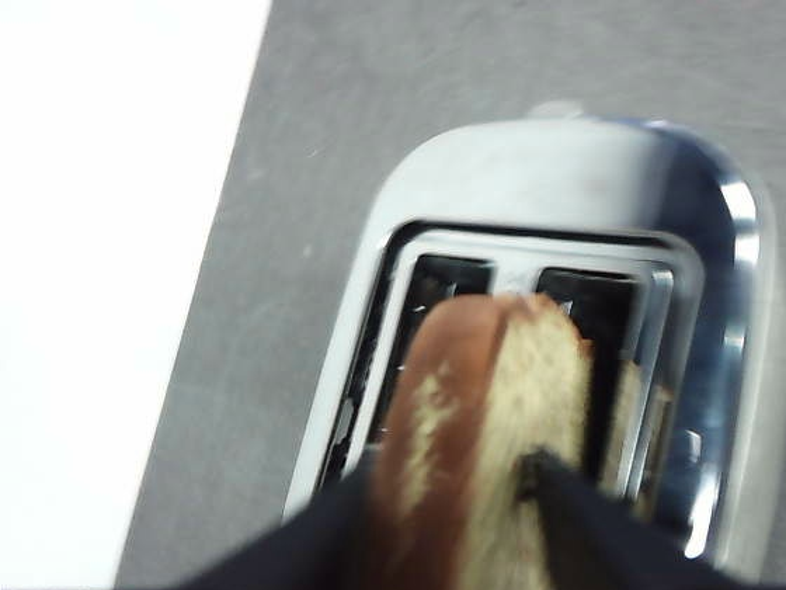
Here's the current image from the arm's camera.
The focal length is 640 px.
(1) If the toaster @ column 632, row 221 tows the bread @ column 454, row 582 behind it, which way is the pair heading in the image, left or right?
Solution: Right
(2) If a banner gradually covered the image from the bottom up, which of the toaster @ column 632, row 221 or the bread @ column 454, row 582 would be hidden first?
Solution: The bread
(3) Suppose something hits the bread @ column 454, row 582 on the side opposite the toaster @ column 632, row 221. Does the bread @ column 454, row 582 move left or right in the image?
Solution: Right
(4) If a scanner read this picture from top to bottom, which of the toaster @ column 632, row 221 or the bread @ column 454, row 582 would get scanned last?
Solution: The bread
